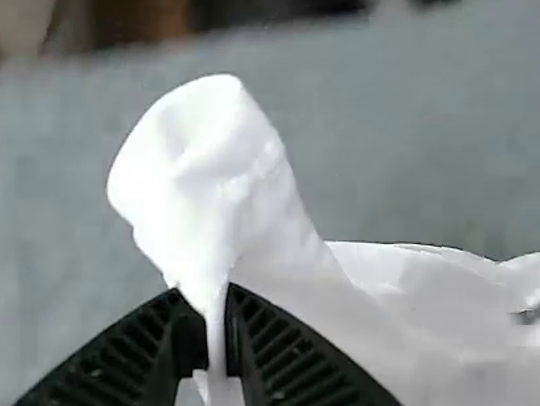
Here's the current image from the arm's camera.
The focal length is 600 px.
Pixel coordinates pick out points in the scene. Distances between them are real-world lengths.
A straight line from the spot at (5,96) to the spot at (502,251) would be 397 mm long.
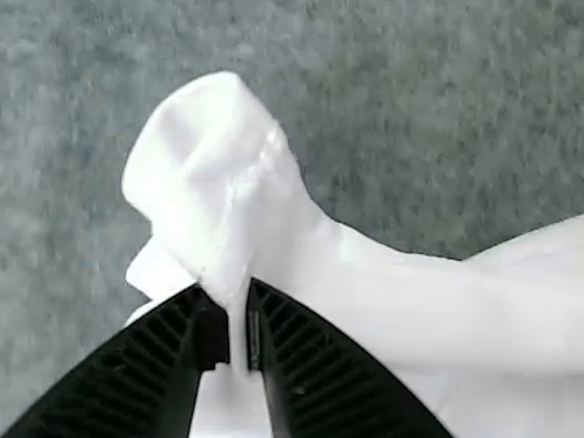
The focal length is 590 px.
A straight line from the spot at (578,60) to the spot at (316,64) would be 79 mm long.
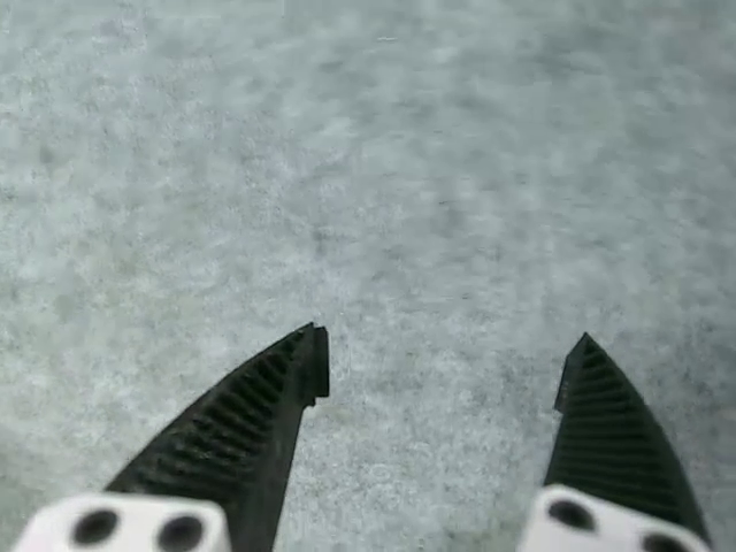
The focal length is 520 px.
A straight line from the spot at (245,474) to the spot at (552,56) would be 187 mm long.
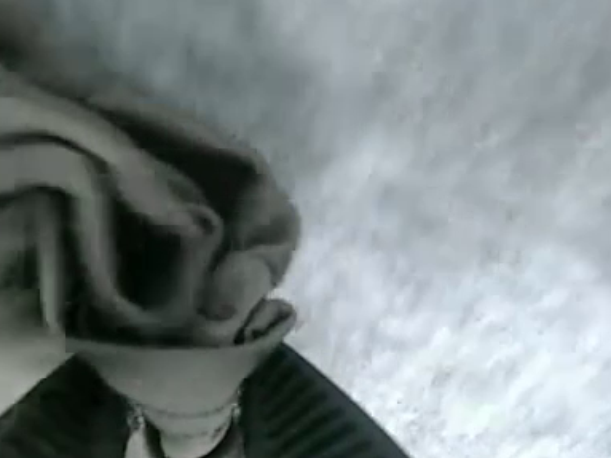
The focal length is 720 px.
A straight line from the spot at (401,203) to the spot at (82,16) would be 62 mm long.
